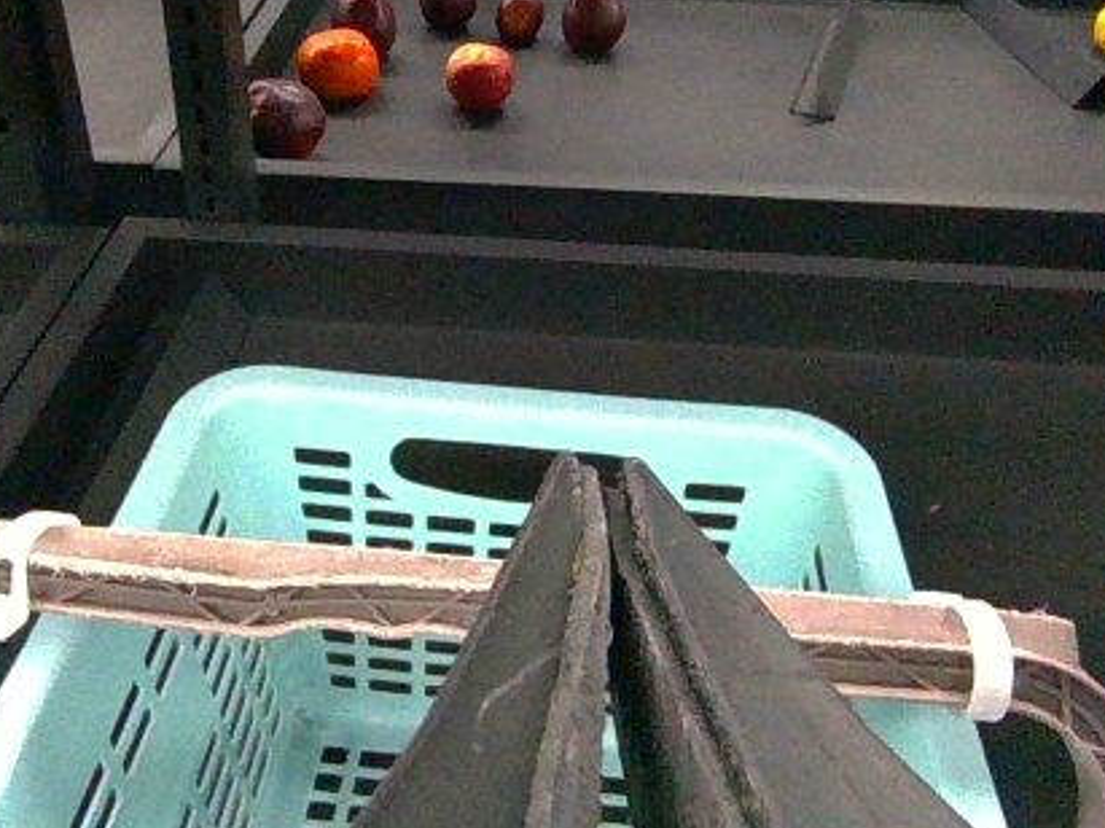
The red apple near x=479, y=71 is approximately 2.9 inches in width.
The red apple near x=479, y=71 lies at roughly 46.8 inches from the camera.
